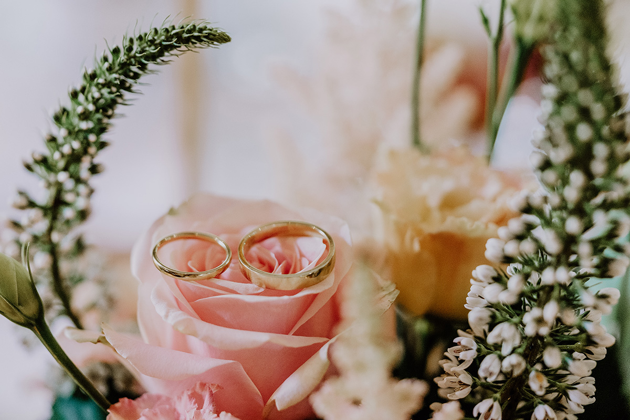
| the pair of gold rings span | 1.7 in |
| the pair of gold rings depth | 6.1 in |
